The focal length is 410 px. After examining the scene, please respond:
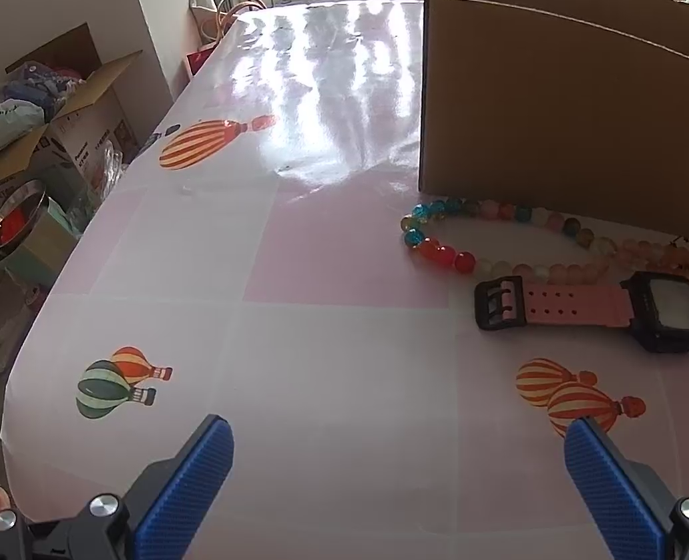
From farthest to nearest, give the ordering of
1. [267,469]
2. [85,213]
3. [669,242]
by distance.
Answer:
[85,213], [669,242], [267,469]

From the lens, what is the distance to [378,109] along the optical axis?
28.7cm

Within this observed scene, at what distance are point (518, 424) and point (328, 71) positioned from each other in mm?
322

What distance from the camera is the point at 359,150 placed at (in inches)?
10.18

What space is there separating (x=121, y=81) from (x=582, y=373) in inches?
48.35

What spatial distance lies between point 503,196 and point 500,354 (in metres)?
0.091

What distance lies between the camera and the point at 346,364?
17.2 centimetres

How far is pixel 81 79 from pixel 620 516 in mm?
1275

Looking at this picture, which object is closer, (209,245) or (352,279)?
(352,279)

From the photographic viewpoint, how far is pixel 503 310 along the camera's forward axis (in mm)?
169

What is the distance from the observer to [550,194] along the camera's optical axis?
7.92 inches

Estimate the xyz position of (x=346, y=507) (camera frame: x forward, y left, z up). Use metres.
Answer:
(0.137, 0.001, -0.084)

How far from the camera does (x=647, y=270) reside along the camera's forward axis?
0.178m

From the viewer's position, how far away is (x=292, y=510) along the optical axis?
0.138 m

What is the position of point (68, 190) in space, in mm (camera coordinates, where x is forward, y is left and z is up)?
(866, 715, 239)

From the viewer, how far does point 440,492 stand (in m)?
0.136

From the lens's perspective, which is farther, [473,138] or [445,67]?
[473,138]

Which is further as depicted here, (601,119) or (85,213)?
(85,213)

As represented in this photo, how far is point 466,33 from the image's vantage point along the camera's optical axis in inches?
5.42

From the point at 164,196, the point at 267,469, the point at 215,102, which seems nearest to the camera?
the point at 267,469

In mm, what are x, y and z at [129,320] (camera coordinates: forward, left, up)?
(200, 117, -19)

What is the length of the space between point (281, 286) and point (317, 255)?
0.024 metres
